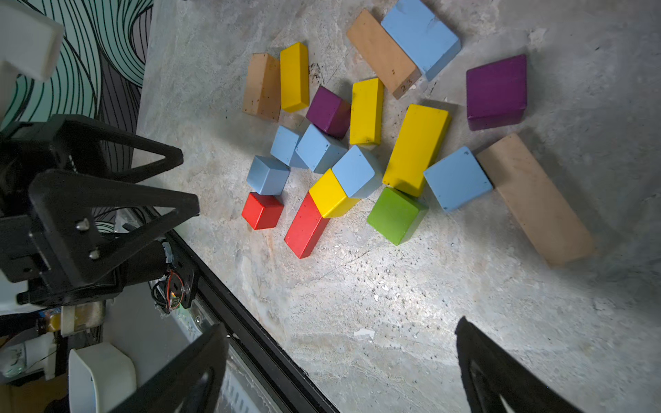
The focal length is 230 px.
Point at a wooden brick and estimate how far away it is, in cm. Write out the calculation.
Position in the image: (260, 95)
Edges: (246, 86), (280, 88)
Apparent size = √((280 - 246)² + (88 - 86)²) = 34 px
True size ≈ 3.7 cm
Depth = focal length · true size / apparent size = 230 · 3.7 / 34 = 25.0 cm
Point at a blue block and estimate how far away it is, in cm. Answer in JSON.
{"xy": [425, 39], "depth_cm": 17.1}
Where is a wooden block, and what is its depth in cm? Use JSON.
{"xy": [554, 228], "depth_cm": 13.3}
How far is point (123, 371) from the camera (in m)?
0.509
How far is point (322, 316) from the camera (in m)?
0.240
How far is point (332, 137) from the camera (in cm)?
21.8
